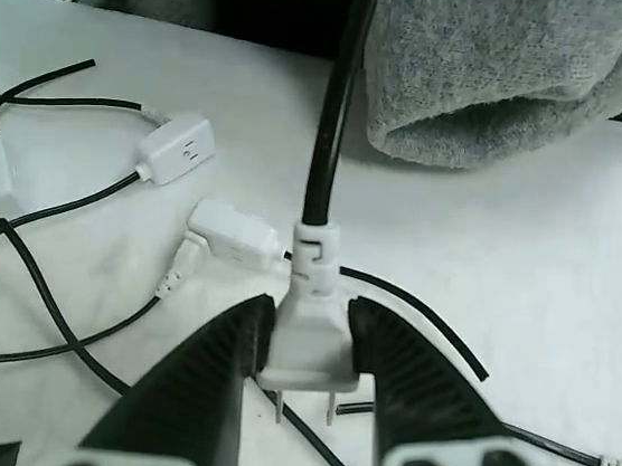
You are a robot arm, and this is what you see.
The camera sees the spot at [5, 246] at a depth of 31.4 cm.
The spot at [137, 349] appears at a camera distance of 27.5 cm.
Of the pair the spot at [25, 138] and the spot at [481, 387], the one farther out is the spot at [25, 138].
Of the spot at [74, 408] and the spot at [530, 301], the one nearer the lens is the spot at [74, 408].
As the crow flies, the spot at [481, 387] to the spot at [5, 246] is 29.0 cm.
From the viewpoint of this photo, the spot at [152, 134] is 33.8 cm away.
